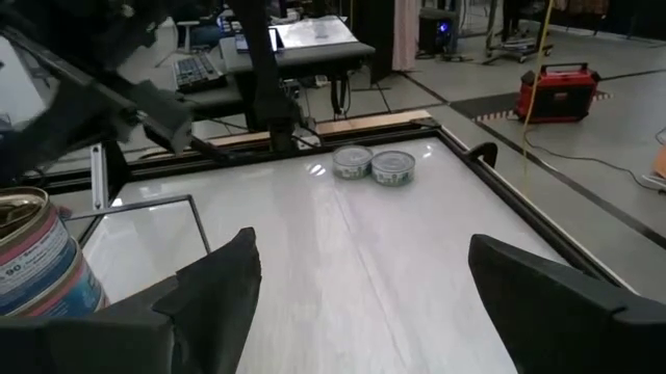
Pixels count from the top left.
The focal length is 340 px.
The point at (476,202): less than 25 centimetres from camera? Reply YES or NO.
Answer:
NO
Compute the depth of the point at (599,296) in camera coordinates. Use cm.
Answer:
6.4 centimetres
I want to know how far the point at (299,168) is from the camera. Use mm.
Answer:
728 millimetres
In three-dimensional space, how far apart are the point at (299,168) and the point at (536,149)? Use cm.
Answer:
220.1 centimetres
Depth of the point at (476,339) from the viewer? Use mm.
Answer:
371 millimetres
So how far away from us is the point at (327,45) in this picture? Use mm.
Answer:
1078 millimetres
